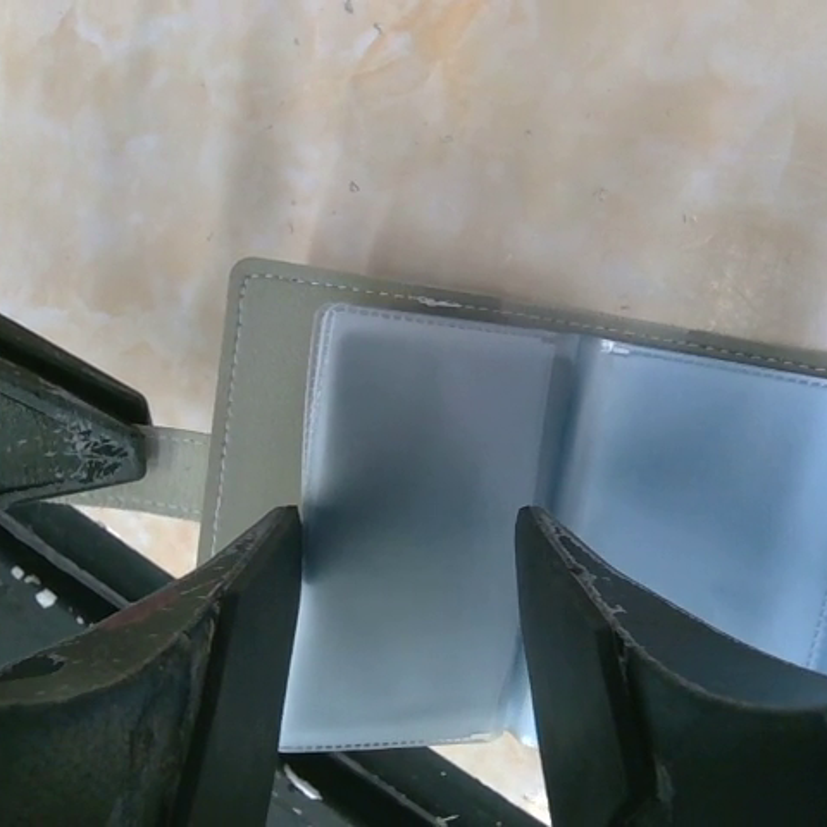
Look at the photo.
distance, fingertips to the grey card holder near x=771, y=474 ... 70 mm
